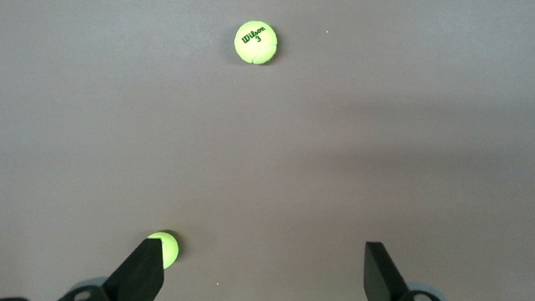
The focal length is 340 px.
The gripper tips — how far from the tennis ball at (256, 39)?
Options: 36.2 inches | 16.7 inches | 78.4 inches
16.7 inches
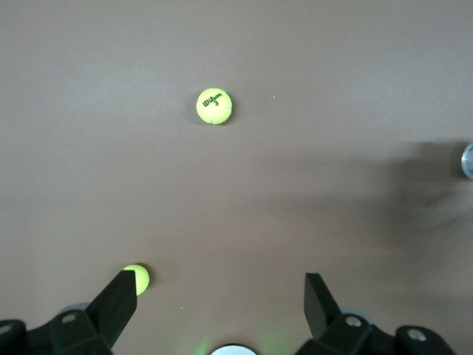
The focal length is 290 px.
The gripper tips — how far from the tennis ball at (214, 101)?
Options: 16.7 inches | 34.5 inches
16.7 inches
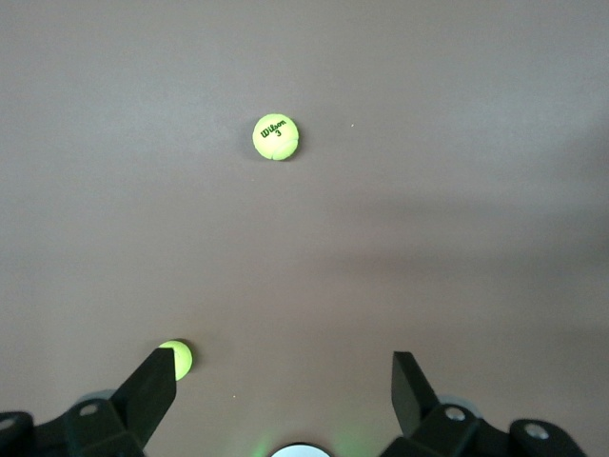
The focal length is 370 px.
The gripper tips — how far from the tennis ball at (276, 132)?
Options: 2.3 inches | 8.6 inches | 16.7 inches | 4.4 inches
16.7 inches
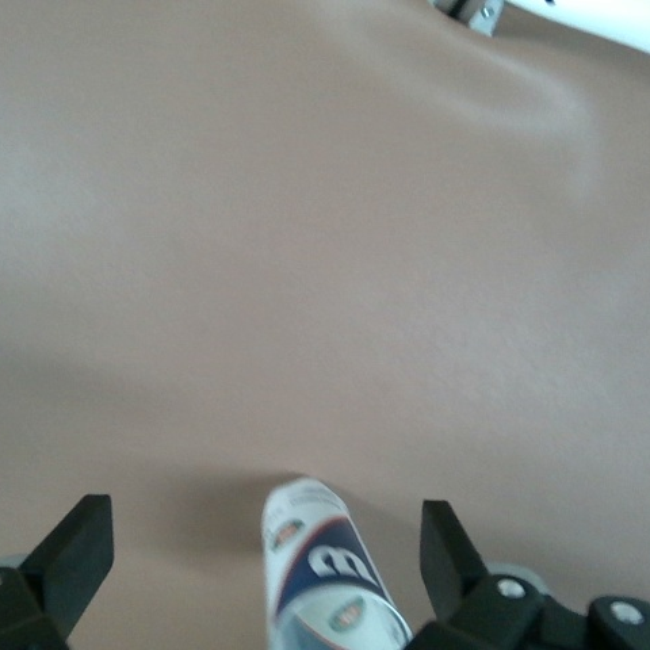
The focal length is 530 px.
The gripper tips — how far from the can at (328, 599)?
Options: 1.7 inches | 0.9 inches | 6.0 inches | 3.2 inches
6.0 inches
